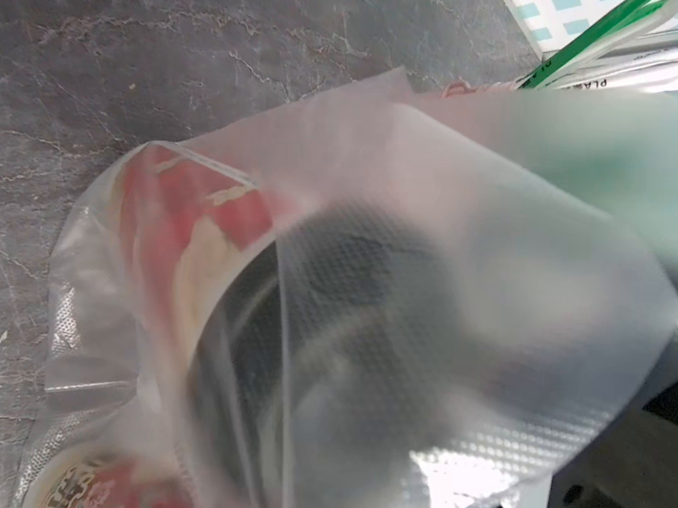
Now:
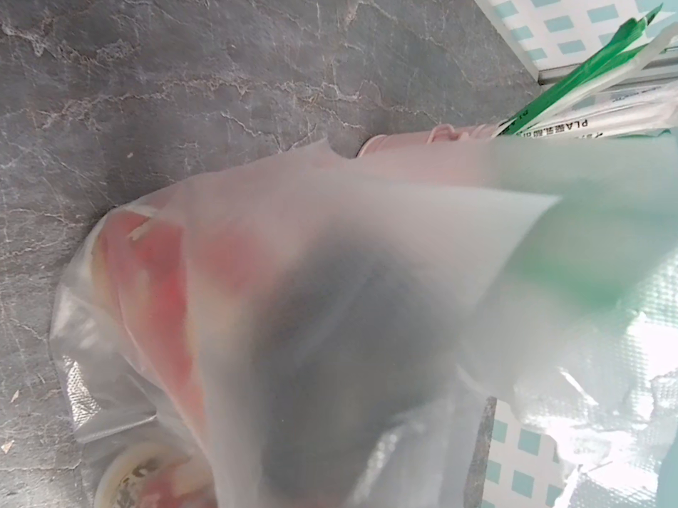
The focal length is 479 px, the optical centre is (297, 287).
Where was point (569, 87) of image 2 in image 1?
[594, 38]
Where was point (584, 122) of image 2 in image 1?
[603, 82]
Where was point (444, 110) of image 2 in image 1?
[452, 79]
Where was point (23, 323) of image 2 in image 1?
[13, 258]
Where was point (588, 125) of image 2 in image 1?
[607, 85]
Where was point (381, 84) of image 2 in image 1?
[391, 43]
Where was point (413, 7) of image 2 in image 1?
out of view
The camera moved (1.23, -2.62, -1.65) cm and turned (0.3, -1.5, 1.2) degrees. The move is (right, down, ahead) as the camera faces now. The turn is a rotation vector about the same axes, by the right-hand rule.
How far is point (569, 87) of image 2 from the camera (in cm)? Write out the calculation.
In image 1: (594, 38)
Lens distortion: small, but non-square pixels can throw off triangulation
Estimated depth ≈ 31.4 cm
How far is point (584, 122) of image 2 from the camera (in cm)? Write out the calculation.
In image 1: (603, 82)
Lens distortion: small, but non-square pixels can throw off triangulation
Estimated depth ≈ 34.5 cm
